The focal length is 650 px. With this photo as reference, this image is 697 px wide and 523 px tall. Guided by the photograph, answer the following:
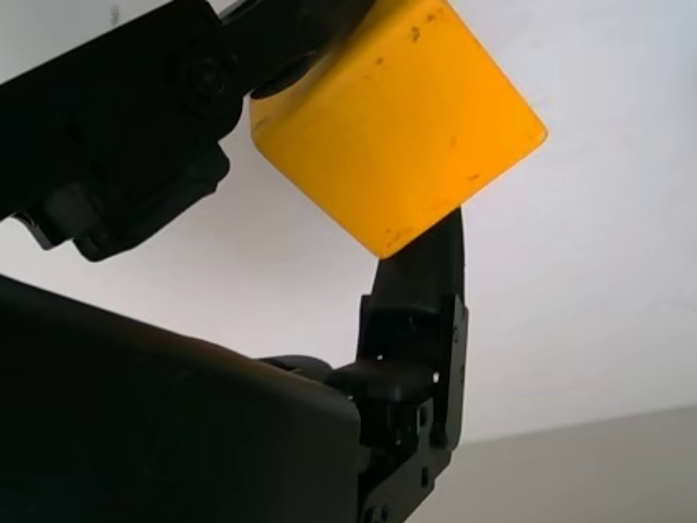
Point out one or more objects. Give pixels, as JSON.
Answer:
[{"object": "block", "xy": [396, 106]}]

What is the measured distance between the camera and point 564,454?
0.824m

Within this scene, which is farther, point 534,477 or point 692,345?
point 534,477

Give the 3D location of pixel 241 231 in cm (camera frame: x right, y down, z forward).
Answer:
(-5.7, -1.6, 34.2)

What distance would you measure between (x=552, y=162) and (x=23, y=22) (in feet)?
0.872

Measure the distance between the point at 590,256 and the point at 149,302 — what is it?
290 mm

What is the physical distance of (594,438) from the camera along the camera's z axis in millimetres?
794

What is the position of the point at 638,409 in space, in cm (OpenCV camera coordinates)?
(31.8, 16.3, 73.9)

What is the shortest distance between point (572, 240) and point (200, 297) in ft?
0.781

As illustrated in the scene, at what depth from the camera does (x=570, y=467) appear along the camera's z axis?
0.867m

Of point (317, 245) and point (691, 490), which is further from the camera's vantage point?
point (691, 490)

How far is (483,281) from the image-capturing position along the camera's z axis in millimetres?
442

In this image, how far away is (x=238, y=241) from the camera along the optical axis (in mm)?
349

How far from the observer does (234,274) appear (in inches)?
14.64

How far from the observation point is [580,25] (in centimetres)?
28.4

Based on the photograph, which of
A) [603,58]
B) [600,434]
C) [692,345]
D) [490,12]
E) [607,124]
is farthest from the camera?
[600,434]

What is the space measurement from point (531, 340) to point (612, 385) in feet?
0.575

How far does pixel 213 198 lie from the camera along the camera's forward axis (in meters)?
0.318
